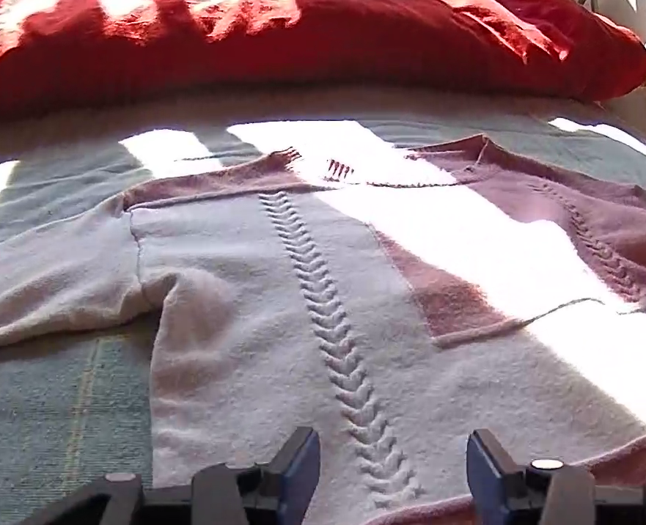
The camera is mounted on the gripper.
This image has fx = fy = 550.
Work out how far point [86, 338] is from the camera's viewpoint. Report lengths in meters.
Approx. 0.285 m

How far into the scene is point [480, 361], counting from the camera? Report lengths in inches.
Approx. 10.9 in

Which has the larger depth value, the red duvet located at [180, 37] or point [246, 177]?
The red duvet located at [180, 37]

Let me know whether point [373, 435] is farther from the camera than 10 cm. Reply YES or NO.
YES

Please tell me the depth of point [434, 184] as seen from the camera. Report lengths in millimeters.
Approx. 459 mm

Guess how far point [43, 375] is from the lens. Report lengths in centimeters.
Approx. 26.0 cm

